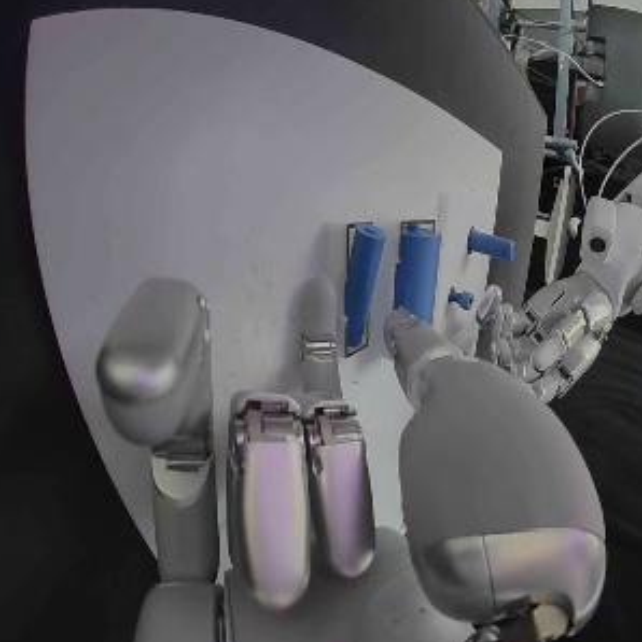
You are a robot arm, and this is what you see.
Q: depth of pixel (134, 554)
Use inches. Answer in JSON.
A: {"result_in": 3.9}
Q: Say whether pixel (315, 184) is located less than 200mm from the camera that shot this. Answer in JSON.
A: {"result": true}
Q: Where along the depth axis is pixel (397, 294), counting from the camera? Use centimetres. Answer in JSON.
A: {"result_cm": 16.3}
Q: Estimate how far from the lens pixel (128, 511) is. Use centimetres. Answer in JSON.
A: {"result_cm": 9.8}
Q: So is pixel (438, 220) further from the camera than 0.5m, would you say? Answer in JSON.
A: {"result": false}
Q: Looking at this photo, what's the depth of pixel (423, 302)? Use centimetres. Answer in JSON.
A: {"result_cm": 16.1}
